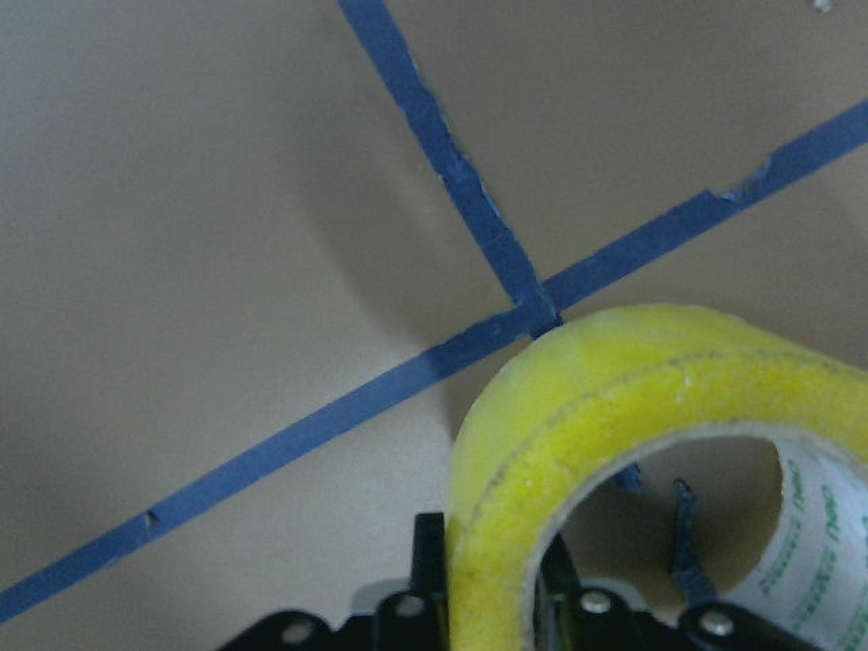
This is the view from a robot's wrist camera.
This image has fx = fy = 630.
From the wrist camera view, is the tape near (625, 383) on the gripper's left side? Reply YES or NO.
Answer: NO
